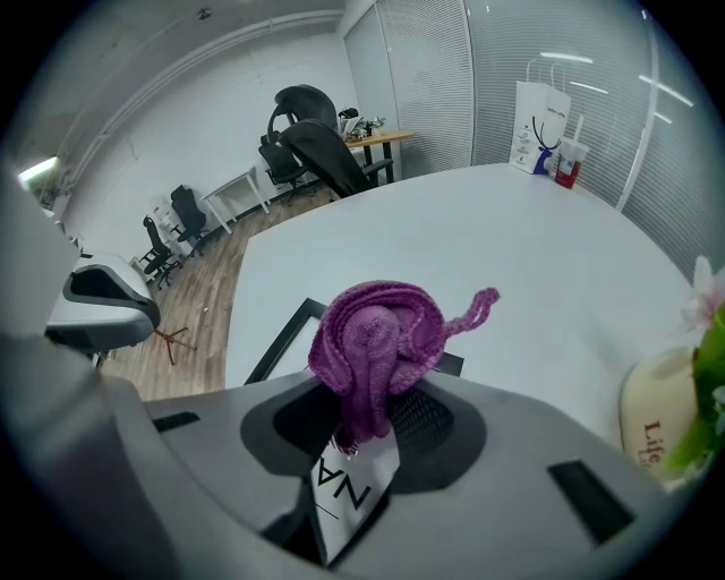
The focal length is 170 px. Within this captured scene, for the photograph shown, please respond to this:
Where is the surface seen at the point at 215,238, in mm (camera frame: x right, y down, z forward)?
(-2732, -838, 2486)

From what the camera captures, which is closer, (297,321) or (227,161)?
(297,321)

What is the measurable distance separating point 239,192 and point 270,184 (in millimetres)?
565

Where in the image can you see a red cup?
(570, 169)

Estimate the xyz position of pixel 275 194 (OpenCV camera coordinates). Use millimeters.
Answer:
(-1645, -1656, 2726)

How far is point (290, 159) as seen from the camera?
2330 mm

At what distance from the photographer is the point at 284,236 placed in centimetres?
30.0

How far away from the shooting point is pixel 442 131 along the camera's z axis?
116.3 cm

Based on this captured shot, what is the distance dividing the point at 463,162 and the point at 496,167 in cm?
111.0

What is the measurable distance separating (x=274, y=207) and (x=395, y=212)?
3061mm

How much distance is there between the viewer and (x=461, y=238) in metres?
0.21

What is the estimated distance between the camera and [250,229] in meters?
2.27

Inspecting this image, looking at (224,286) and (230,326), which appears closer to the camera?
(230,326)

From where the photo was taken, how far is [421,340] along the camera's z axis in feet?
0.28

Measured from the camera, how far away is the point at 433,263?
0.19m

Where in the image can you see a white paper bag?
[544, 109]

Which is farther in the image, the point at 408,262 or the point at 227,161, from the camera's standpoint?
the point at 227,161

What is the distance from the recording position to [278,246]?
281mm

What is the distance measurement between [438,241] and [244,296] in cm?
28.1

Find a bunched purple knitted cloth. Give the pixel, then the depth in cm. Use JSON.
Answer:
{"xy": [373, 335], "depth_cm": 8.2}
